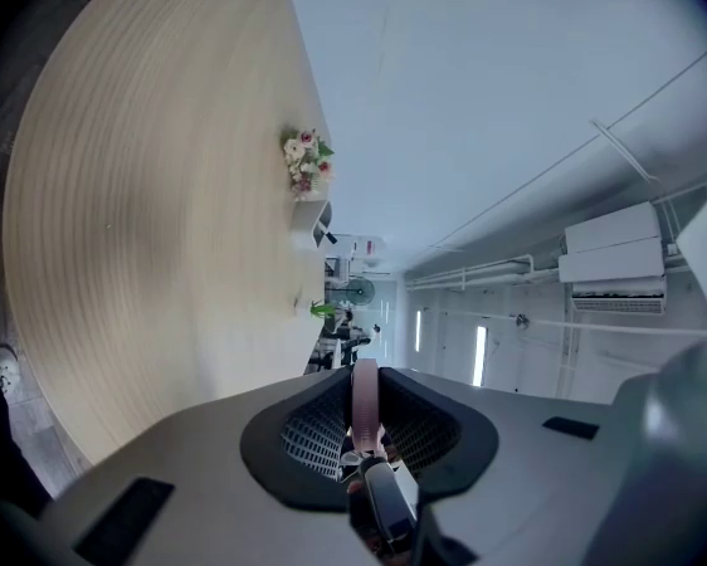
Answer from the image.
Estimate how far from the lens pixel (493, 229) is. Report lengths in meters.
around 1.98 metres

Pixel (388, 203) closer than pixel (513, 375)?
yes

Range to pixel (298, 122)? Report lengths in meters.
around 0.40 metres

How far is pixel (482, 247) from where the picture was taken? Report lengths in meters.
around 2.77 metres

